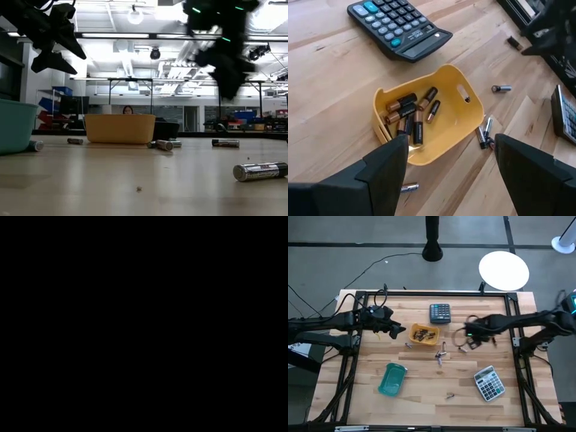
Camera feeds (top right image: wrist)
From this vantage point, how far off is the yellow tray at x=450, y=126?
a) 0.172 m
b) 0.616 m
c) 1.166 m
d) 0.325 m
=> d
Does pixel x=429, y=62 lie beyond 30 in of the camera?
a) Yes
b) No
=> b
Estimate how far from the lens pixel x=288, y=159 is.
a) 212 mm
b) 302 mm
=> a
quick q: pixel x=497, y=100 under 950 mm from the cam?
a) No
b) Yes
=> b
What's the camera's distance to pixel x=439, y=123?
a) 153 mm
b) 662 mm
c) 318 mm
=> c
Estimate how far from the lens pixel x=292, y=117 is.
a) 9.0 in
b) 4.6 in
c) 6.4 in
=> a
